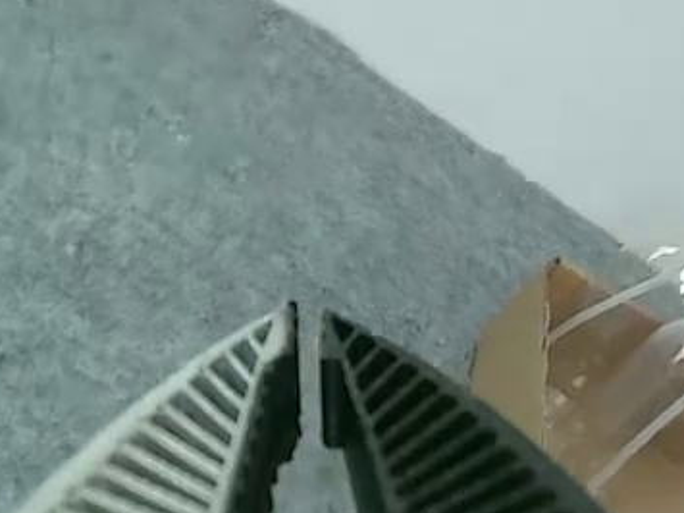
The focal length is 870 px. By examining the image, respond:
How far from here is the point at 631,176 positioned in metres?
0.544

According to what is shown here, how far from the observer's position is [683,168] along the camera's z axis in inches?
20.83

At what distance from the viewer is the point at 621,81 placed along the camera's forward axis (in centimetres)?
51.0

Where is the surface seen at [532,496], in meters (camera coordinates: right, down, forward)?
(0.021, 0.026, 0.097)

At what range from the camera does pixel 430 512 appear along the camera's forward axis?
0.098m

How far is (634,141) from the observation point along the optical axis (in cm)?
52.9

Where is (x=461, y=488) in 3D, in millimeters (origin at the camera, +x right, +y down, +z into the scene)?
(14, 26, 101)

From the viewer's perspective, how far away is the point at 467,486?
0.100 meters

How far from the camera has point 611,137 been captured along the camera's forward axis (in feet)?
1.750

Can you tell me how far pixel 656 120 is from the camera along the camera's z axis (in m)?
0.517

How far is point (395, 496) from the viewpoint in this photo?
10.2 centimetres
